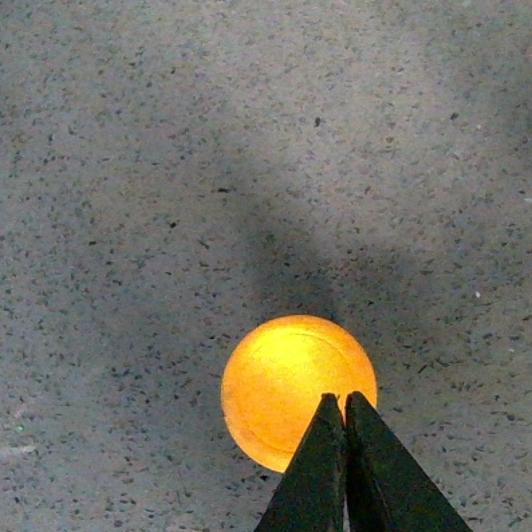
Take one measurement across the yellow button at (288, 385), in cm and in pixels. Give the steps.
Physical size ≈ 3.7 cm
Edges: (229, 428), (354, 339)
Apparent size = sqrt((354 - 229)^2 + (428 - 339)^2) = 153 px
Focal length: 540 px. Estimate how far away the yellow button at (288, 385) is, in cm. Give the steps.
Distance from the camera = focal length * physical size / apparent size = 540 * 3.7 / 153 = 13.1 cm
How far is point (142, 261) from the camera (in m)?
0.218
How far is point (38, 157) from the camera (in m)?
0.235
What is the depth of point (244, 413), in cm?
12.7
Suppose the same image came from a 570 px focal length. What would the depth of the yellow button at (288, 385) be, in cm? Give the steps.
Distance from the camera = focal length * physical size / apparent size = 570 * 3.7 / 153 = 13.8 cm
